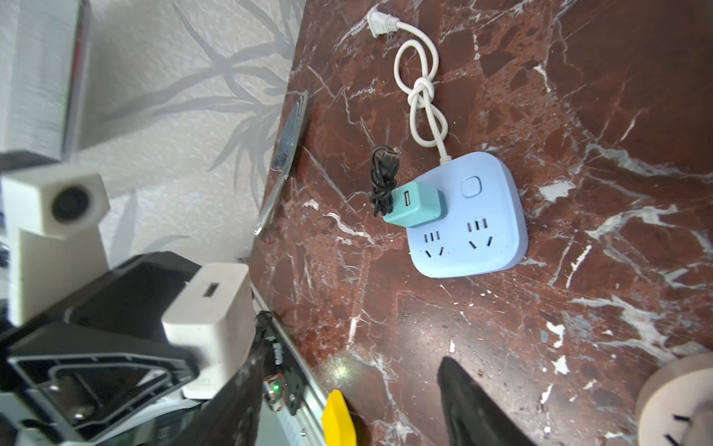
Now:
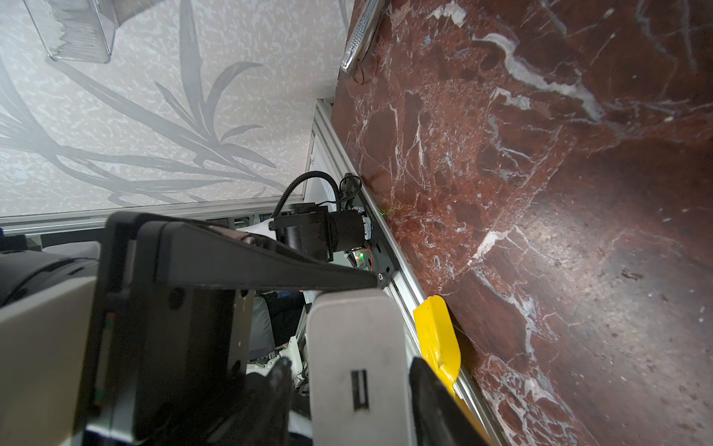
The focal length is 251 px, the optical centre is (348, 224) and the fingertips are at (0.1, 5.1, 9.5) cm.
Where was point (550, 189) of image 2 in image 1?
[369, 281]
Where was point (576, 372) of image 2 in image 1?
[412, 395]
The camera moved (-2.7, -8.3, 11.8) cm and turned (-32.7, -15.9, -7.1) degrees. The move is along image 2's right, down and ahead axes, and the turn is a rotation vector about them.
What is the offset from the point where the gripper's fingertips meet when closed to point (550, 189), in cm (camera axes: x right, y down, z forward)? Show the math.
In image 1: (369, 281)
Lens distortion: small
Corrected for the turn = (369, 281) rotated by (32.7, 15.9, 7.1) degrees = (448, 139)
Disparity in x = 448 - 550 = -102 px
Pixels from centre = 448 - 348 = 100 px
Depth = (focal length * move right - pixels from centre * move ahead) / disparity = (251 * (-2.7) - 100 * 11.8) / (-102) = (-677.7 - 1180) / (-102) = -1857.7 / (-102) = 18.2 cm
Right of the camera = (x - centre x) * depth / focal length = (550 - 348) * 18.2 / 251 = 14.6 cm
Down from the camera = (y - centre y) * depth / focal length = (189 - 224) * 18.2 / 251 = -2.5 cm
Offset = (right, down, depth) - fingertips = (14.6, -2.5, 18.2) - (0.1, 5.1, 9.5) = (14.5, -7.6, 8.7) cm
Is that point where the fingertips would close? no
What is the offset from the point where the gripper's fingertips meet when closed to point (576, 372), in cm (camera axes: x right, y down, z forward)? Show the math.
In image 1: (412, 395)
Lens distortion: small
Corrected for the turn = (412, 395) rotated by (32.7, 15.9, 7.1) degrees = (462, 247)
Disparity in y = 247 - 372 = -125 px
Pixels from centre = 247 - 224 = 23 px
Depth = (focal length * move down - pixels from centre * move ahead) / disparity = (251 * (-8.3) - 23 * 11.8) / (-125) = (-2083.3 - 271.4) / (-125) = -2354.7 / (-125) = 18.8 cm
Right of the camera ~ 17.2 cm
Down from the camera ~ 10.4 cm
Offset = (right, down, depth) - fingertips = (17.2, 10.4, 18.8) - (0.1, 5.1, 9.5) = (17.1, 5.3, 9.3) cm
Is that point where the fingertips would close? no
